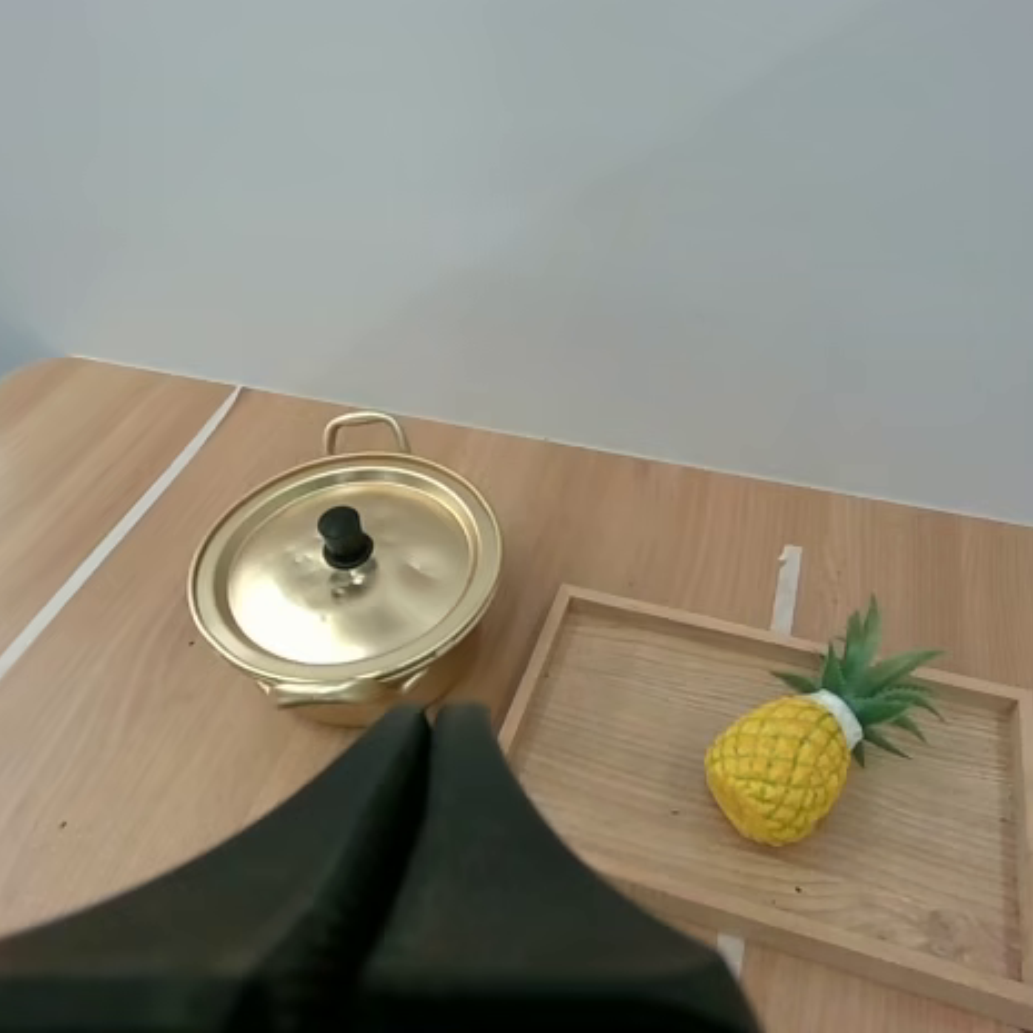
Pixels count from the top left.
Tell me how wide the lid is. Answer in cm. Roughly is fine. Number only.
16

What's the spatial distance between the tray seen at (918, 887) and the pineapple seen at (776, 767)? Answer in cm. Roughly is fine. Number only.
9

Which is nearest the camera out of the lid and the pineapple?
pineapple

